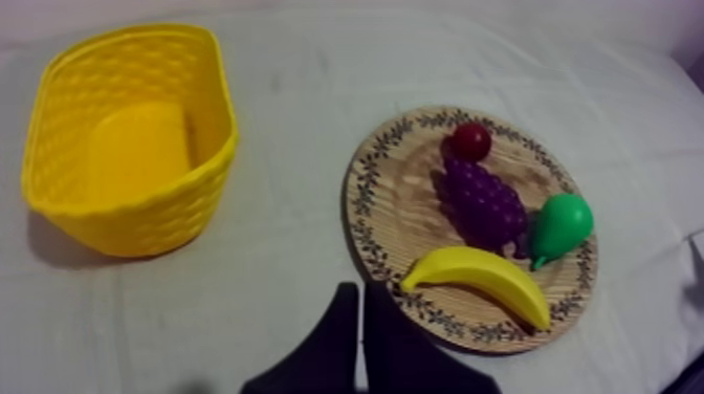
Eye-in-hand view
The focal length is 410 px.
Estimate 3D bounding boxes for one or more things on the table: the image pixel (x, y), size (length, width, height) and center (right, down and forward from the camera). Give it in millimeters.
- yellow plastic basket: [131, 141], [238, 194, 115], [-214, -60, 355] mm

